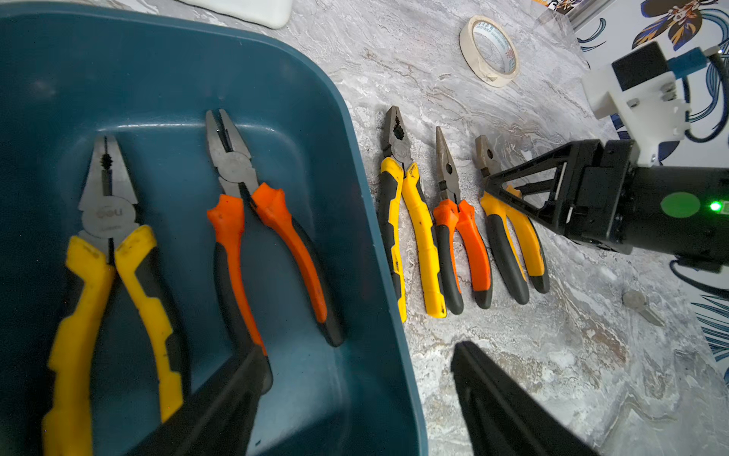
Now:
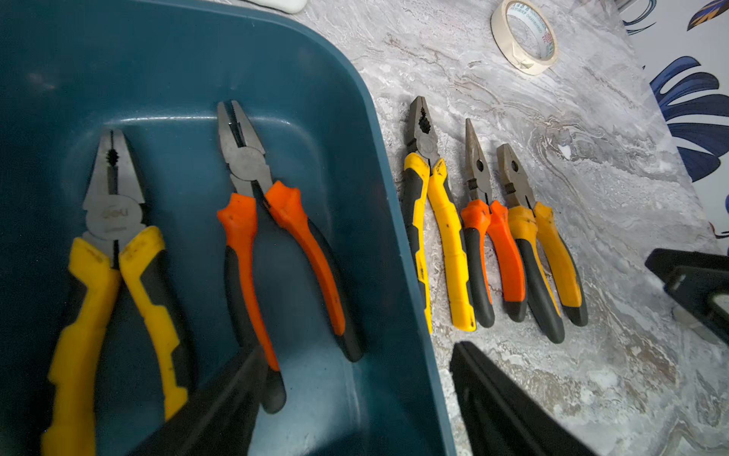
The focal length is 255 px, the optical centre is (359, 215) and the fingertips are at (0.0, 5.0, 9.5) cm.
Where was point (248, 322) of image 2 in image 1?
[237, 312]
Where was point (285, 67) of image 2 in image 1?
[269, 80]
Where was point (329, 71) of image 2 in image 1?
[309, 84]
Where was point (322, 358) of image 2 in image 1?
[306, 346]
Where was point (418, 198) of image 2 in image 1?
[393, 199]
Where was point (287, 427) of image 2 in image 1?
[274, 410]
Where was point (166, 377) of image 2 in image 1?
[161, 363]
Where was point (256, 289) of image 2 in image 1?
[244, 282]
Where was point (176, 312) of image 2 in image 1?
[169, 303]
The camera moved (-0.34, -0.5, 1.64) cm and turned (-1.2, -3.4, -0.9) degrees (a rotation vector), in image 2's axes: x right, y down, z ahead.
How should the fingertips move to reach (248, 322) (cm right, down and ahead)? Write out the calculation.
Same point in image 1: (237, 312)
Lens distortion: small
Without the rotation = (237, 312) rotated by (1.2, 3.4, 0.9) degrees = (255, 302)
Disparity in y = 302 - 322 = -20 px
Pixels from centre = 302 - 215 = 87 px
Depth = (focal length * move down - pixels from centre * move ahead) / disparity = (255 * (-0.5) - 87 * 1.64) / (-20) = (-127.5 - 142.68) / (-20) = -270.18 / (-20) = 13.5 cm
Right of the camera: about -5.9 cm
Down from the camera: about 5.3 cm
Offset = (right, down, depth) - fingertips = (-5.9, 5.3, 13.5) - (0.0, 5.0, 9.5) = (-5.9, 0.3, 4.0) cm
Is that point where the fingertips would close? no
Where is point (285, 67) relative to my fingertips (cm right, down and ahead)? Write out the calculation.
Same point in image 1: (269, 80)
Lens distortion: small
Without the rotation = (269, 80) rotated by (1.2, 3.4, 0.9) degrees = (287, 74)
Disparity in y = 74 - 67 = 7 px, too small to triangulate
Estimated depth: about 14.2 cm
Right of the camera: about -4.1 cm
Down from the camera: about -7.7 cm
Offset = (right, down, depth) - fingertips = (-4.1, -7.7, 14.2) - (0.0, 5.0, 9.5) = (-4.1, -12.7, 4.7) cm
Is that point where the fingertips would close? no
